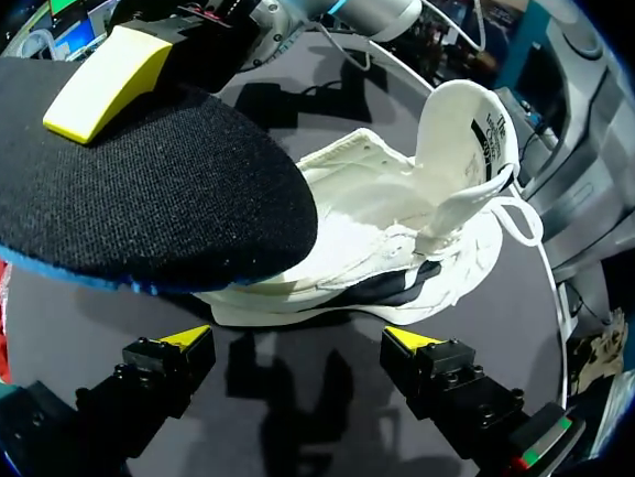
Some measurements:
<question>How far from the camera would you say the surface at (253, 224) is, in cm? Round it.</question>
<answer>6</answer>
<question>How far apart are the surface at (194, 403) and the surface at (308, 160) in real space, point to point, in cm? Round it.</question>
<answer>21</answer>
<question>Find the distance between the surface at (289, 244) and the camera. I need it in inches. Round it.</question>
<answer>3</answer>
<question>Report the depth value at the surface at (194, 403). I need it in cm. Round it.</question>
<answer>14</answer>
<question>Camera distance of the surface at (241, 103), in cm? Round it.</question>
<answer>32</answer>
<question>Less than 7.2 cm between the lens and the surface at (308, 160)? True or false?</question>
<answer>False</answer>
